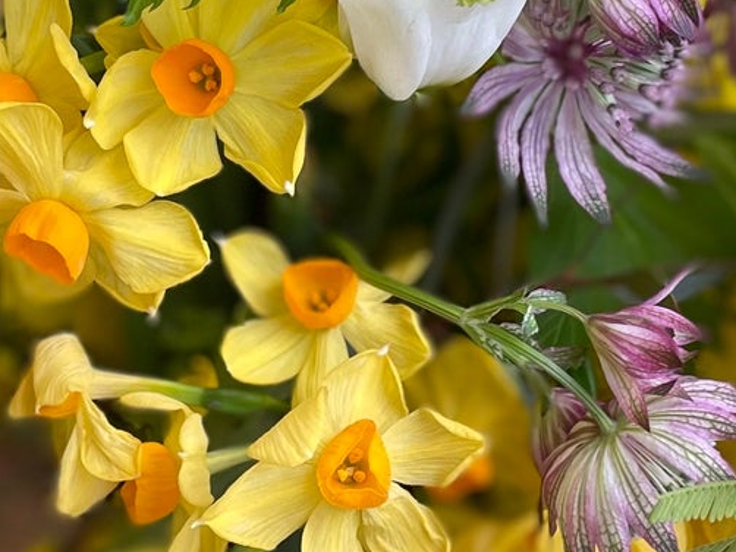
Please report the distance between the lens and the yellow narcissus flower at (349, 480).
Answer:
~35 cm
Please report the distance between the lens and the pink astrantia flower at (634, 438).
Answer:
~35 cm
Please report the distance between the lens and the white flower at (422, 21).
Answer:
~34 cm
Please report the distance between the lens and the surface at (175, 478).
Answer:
~36 cm
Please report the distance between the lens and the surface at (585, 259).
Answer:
~40 cm
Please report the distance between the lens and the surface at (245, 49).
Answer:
~35 cm
